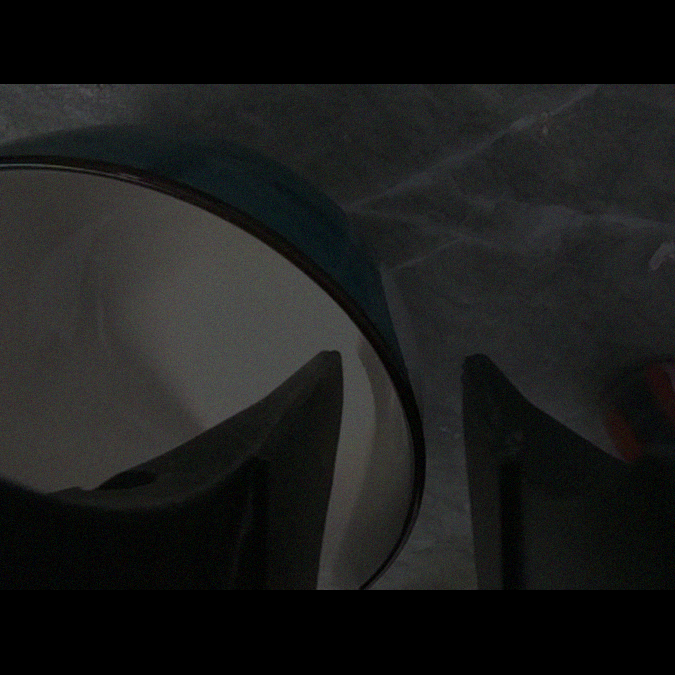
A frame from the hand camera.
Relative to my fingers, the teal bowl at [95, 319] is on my left.
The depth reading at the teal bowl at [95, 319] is 16.4 cm.
